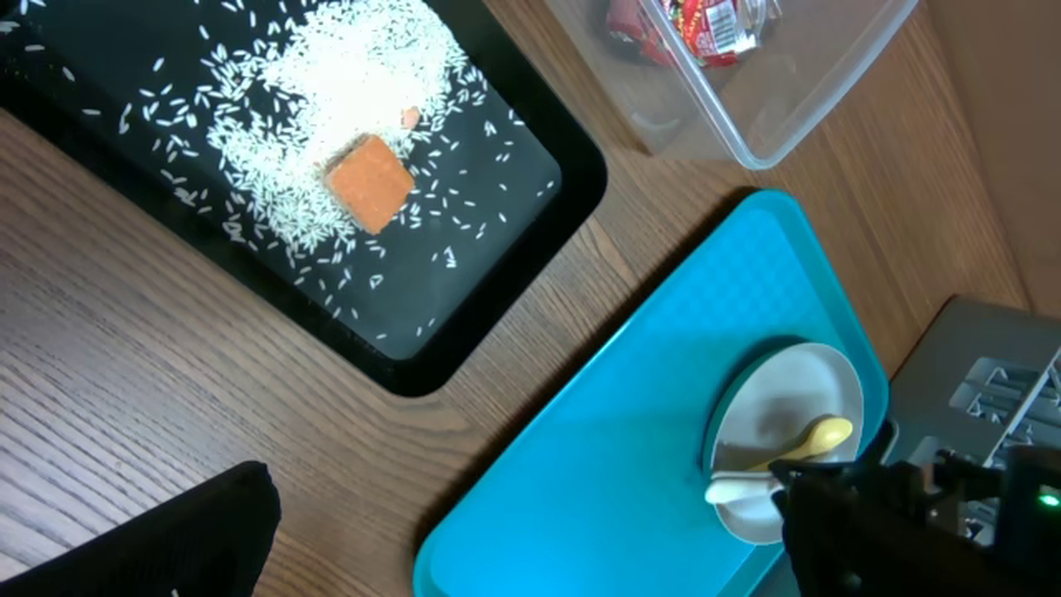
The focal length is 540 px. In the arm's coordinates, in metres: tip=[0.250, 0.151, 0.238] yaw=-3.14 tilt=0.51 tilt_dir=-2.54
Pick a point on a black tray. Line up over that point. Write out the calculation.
Black tray: pixel (410, 362)
Where the gripper would land: (355, 288)
Offset right in the picture ≈ 0.031 m
Offset up in the picture ≈ -0.048 m
Picture right, in the arm's axes = (cos(yaw), sin(yaw)) = (cos(-3.14), sin(-3.14)) = (-1.000, -0.002)
Picture up, in the arm's axes = (-sin(yaw), cos(yaw)) = (0.002, -1.000)
Move = offset right × picture right + offset up × picture up = 0.031 × (-1.000, -0.002) + (-0.048) × (0.002, -1.000) = (-0.031, 0.048) m
New position = tip + move = (0.250, 0.151) + (-0.031, 0.048) = (0.219, 0.199) m
Distance to move = √((-0.031)² + 0.048²) = 0.057 m
Lined up before the move (within 0.02 m)? 0.057 ≥ 0.02, so no
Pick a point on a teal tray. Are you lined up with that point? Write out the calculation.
Teal tray: pixel (584, 521)
Where the gripper would land: (355, 288)
Offset right in the picture ≈ 0.161 m
Offset up in the picture ≈ -0.191 m
Picture right, in the arm's axes = (cos(yaw), sin(yaw)) = (cos(-3.14), sin(-3.14)) = (-1.000, -0.002)
Picture up, in the arm's axes = (-sin(yaw), cos(yaw)) = (0.002, -1.000)
Move = offset right × picture right + offset up × picture up = 0.161 × (-1.000, -0.002) + (-0.191) × (0.002, -1.000) = (-0.161, 0.191) m
New position = tip + move = (0.250, 0.151) + (-0.161, 0.191) = (0.089, 0.342) m
Distance to move = √((-0.161)² + 0.191²) = 0.250 m
Lined up (within 0.02 m)? 0.250 ≥ 0.02, so no
